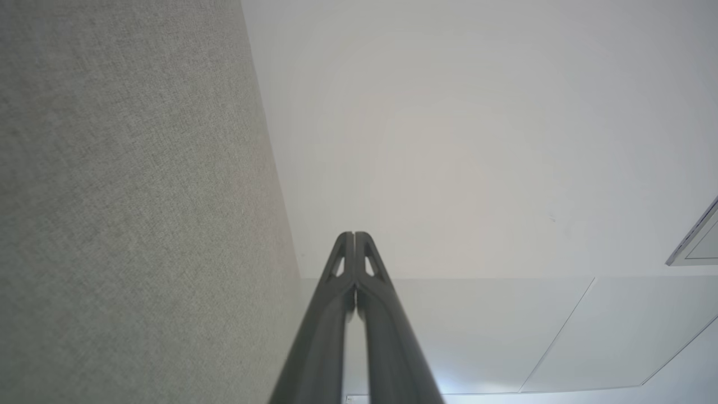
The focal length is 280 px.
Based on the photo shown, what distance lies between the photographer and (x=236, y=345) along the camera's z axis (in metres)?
0.249

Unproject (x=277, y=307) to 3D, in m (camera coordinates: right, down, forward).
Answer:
(-0.107, 0.151, 0.360)

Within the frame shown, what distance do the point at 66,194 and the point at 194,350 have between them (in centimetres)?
13.9

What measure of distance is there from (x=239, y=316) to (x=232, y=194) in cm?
11.6

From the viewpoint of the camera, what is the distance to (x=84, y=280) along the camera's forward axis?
0.409ft

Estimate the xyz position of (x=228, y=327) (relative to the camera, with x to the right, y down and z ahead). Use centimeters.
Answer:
(-11.4, 11.8, 23.7)

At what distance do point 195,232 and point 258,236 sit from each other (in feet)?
0.375

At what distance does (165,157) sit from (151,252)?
0.060 metres

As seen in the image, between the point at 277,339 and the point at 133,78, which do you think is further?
the point at 277,339

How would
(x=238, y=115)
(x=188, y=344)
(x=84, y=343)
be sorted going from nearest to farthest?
(x=84, y=343) → (x=188, y=344) → (x=238, y=115)

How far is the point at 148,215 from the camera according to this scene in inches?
6.35

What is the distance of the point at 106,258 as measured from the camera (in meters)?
0.135

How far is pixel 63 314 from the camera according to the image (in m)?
0.115

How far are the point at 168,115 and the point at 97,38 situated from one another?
5.5 cm

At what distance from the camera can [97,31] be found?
0.431ft

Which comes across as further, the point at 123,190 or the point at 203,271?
the point at 203,271

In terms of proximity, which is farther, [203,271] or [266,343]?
[266,343]

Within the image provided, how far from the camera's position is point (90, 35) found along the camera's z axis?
0.418 ft

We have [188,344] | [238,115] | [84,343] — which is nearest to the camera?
[84,343]

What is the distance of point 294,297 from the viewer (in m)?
0.448

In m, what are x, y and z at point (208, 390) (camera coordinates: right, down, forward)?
(-0.118, 0.156, 0.208)

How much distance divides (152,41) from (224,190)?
120 millimetres

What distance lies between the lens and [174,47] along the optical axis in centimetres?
18.5
